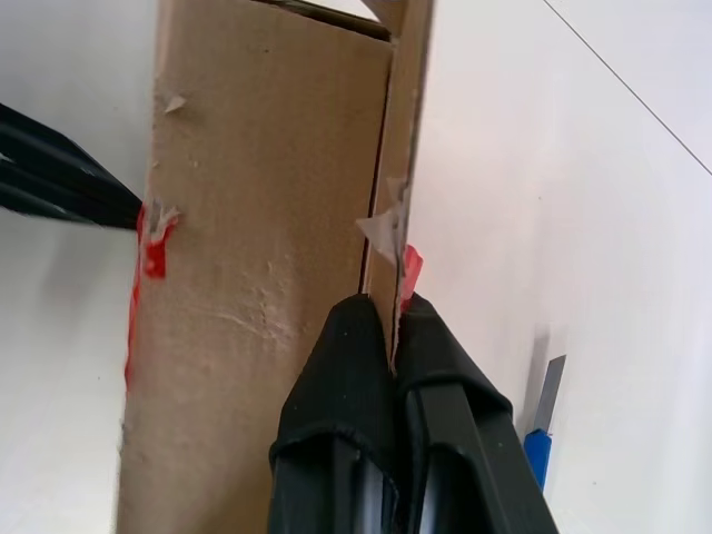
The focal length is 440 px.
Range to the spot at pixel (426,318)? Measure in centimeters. 7.4 centimeters, roughly.
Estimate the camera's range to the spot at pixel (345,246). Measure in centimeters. About 11.3 centimeters.
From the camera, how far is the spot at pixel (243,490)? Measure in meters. About 0.107 meters.
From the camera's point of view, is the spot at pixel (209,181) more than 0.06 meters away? yes
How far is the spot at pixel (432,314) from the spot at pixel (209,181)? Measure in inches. ~2.6 inches
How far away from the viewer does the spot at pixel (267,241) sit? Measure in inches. Its depth is about 4.4 inches.
